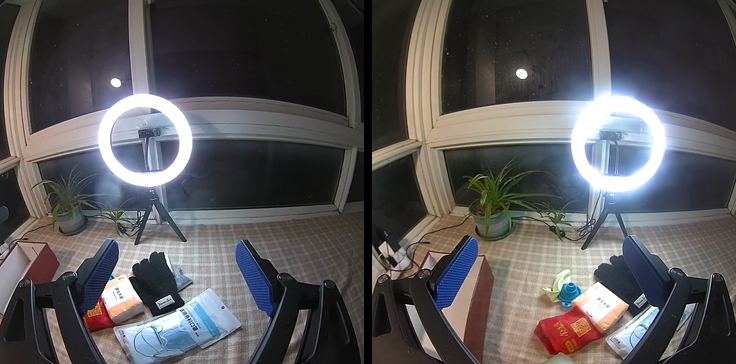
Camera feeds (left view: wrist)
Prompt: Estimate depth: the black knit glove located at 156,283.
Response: The camera is separated from the black knit glove located at 156,283 by 37.2 centimetres.

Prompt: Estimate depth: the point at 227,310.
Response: The camera is separated from the point at 227,310 by 29.8 centimetres.

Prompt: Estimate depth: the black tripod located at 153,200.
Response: The camera is separated from the black tripod located at 153,200 by 52.2 centimetres.

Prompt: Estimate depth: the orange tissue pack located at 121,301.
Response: The camera is separated from the orange tissue pack located at 121,301 by 30.2 centimetres.

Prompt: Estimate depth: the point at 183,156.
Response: The camera is separated from the point at 183,156 by 43.6 centimetres.

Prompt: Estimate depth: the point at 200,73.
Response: The camera is separated from the point at 200,73 by 50.7 centimetres.

